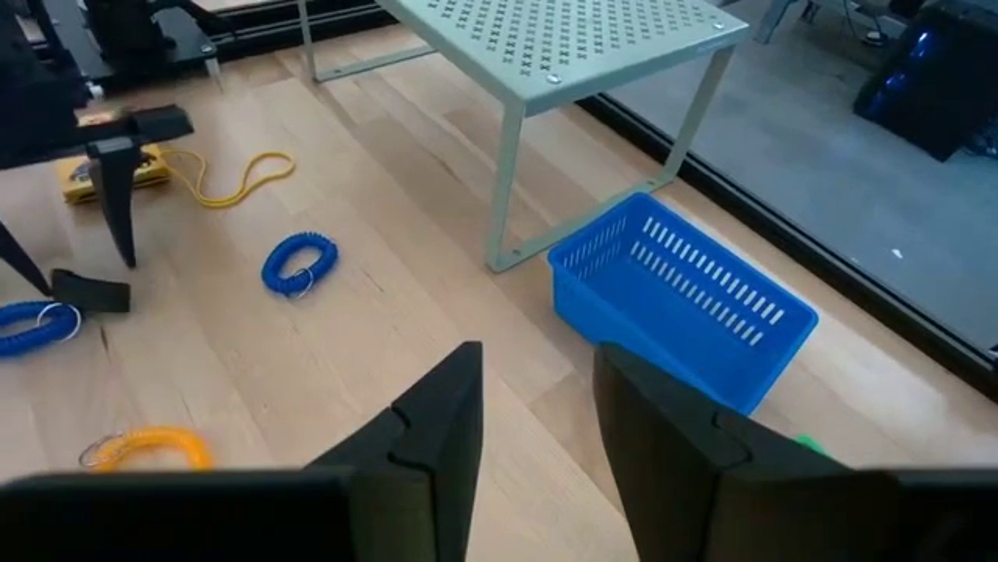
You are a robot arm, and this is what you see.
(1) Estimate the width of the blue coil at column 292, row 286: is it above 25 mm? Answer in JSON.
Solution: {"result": true}
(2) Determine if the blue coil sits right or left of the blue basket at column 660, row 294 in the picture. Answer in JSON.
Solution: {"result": "left"}
